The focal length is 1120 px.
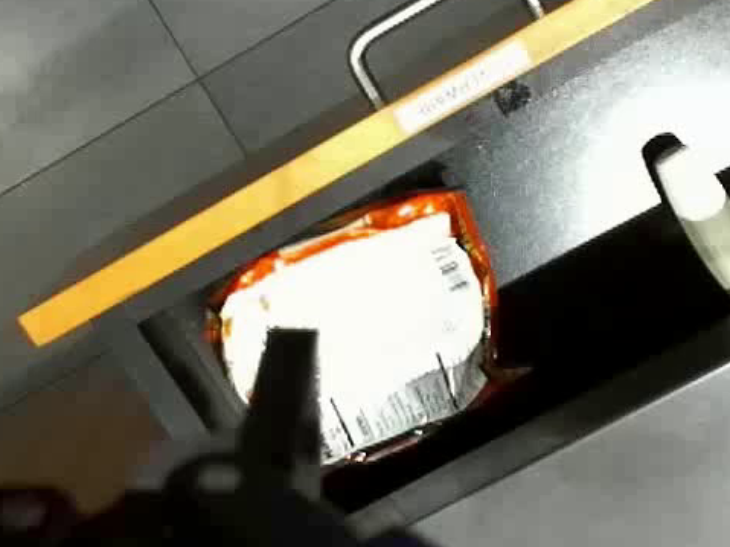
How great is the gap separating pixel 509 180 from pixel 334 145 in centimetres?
12.2

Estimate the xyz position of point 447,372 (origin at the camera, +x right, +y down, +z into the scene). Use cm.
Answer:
(4.8, 5.7, 64.0)

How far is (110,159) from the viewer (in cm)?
150.3

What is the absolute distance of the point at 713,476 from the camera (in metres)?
0.538

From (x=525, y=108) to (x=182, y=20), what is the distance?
902 millimetres

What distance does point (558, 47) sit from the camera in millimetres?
557

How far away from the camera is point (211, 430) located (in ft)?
2.185

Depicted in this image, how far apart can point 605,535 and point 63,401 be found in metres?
1.101

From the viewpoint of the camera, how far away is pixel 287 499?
11.2 centimetres

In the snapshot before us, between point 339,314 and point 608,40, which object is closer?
point 608,40

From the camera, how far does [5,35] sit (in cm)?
146.2

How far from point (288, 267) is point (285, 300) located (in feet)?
0.063

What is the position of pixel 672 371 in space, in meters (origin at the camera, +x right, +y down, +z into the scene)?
(0.153, 0.048, 0.547)

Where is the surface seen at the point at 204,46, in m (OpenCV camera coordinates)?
(-0.206, -0.295, 1.456)

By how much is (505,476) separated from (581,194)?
186mm

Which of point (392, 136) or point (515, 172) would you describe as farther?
point (515, 172)

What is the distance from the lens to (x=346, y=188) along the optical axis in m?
0.594

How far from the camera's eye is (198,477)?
11.4 centimetres

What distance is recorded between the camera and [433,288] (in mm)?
634

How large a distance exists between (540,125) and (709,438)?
0.208m
